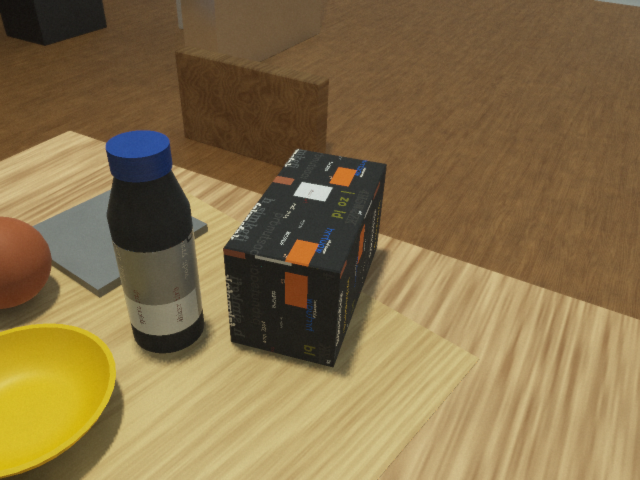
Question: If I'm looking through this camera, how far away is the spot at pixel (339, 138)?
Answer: around 198.6 cm

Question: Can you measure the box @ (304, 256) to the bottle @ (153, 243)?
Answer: around 7.7 cm

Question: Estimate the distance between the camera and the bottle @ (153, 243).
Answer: around 28.1 cm

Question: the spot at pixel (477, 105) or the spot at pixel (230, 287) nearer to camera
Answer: the spot at pixel (230, 287)

